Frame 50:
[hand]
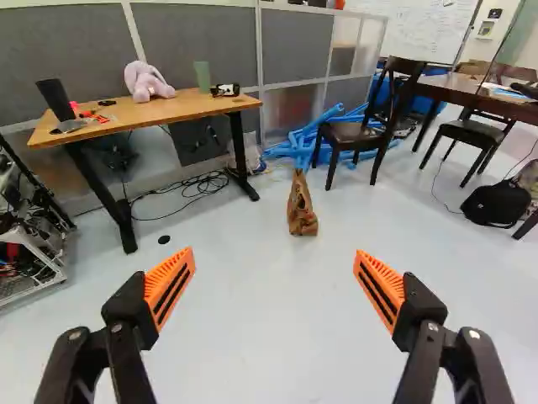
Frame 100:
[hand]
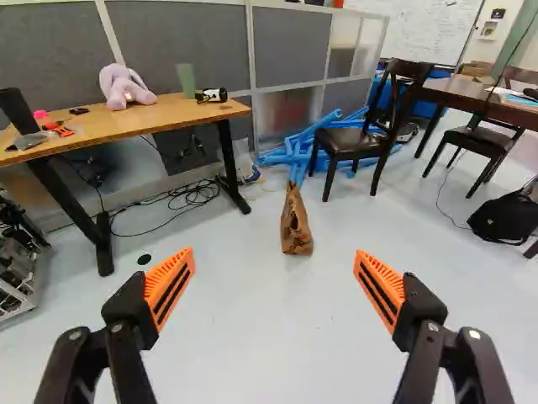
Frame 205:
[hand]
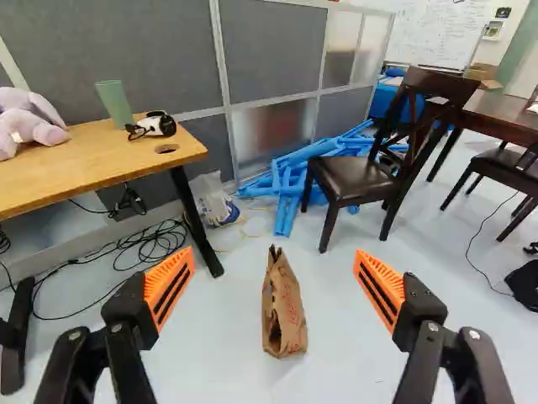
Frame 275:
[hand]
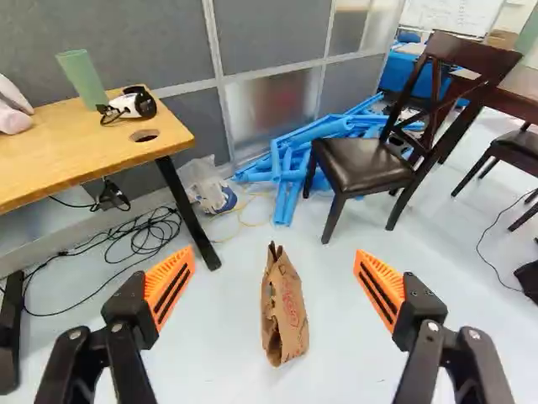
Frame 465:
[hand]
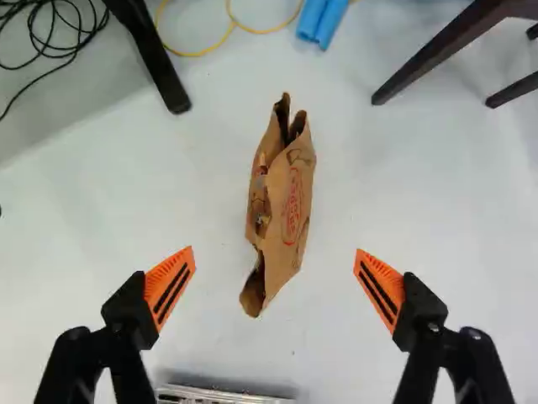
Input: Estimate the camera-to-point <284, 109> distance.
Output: 0.32m
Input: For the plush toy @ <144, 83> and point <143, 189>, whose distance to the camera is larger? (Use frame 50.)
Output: point <143, 189>
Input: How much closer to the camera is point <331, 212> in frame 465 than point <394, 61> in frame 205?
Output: 2.79m
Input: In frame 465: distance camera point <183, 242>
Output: 0.64m
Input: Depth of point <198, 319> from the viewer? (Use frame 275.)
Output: 0.89m
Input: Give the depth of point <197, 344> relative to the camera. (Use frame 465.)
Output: 0.66m
